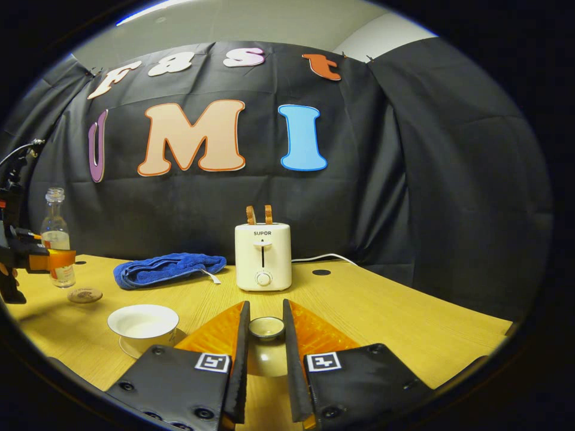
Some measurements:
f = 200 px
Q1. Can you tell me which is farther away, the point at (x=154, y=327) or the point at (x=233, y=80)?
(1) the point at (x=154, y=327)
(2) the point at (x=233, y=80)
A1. (2)

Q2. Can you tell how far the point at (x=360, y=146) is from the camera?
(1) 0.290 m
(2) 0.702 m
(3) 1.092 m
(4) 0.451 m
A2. (2)

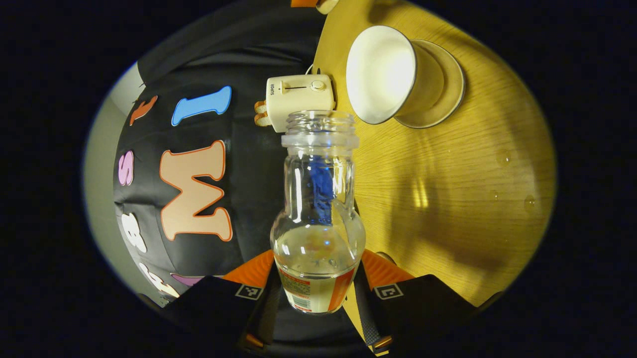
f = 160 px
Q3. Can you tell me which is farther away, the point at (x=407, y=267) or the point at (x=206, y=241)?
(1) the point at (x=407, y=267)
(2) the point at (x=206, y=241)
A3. (2)

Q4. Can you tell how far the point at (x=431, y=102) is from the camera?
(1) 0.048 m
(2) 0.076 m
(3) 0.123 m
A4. (2)

